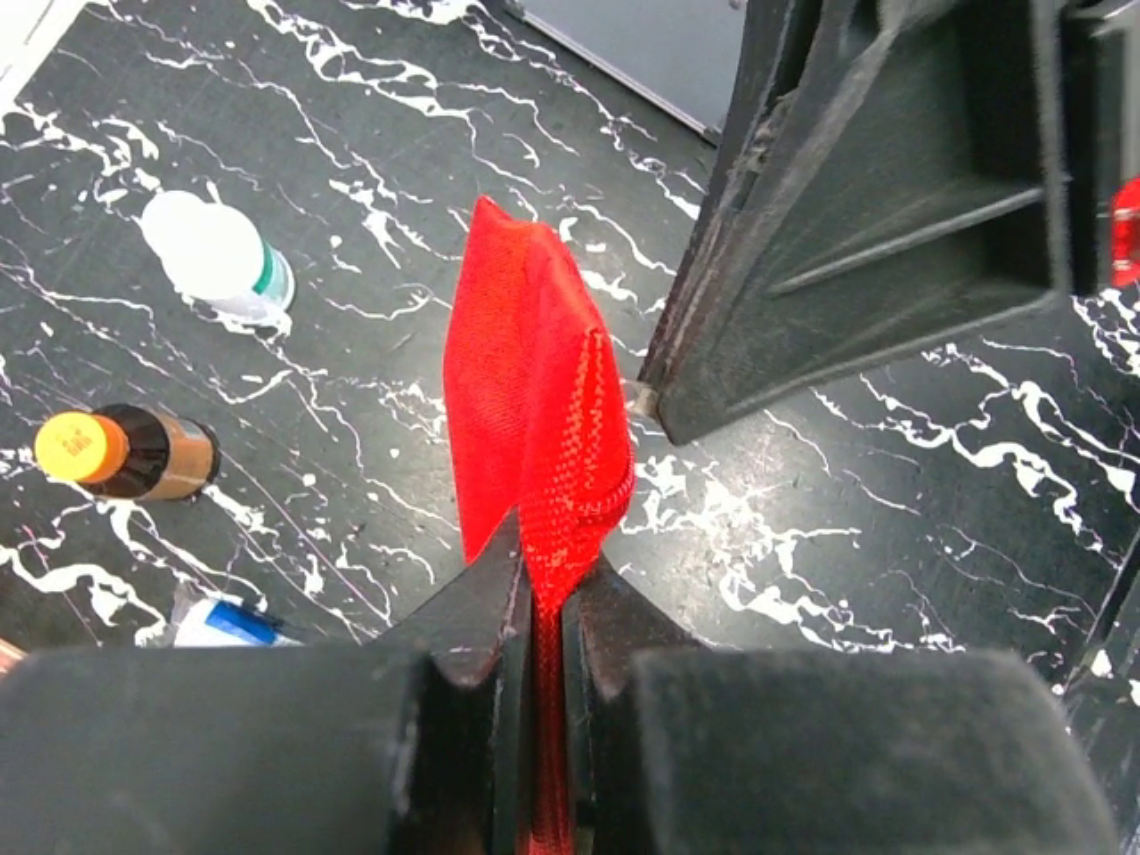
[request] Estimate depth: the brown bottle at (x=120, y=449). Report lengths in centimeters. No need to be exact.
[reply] 30 cm
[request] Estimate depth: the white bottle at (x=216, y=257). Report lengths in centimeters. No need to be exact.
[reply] 31 cm
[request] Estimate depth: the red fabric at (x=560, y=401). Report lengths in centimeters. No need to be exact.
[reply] 9 cm
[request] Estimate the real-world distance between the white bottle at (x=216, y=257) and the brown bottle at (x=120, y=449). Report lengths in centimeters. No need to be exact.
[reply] 9 cm
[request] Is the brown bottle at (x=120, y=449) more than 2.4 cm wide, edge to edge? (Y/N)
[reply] Y
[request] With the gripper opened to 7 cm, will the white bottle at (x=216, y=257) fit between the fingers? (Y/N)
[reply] Y
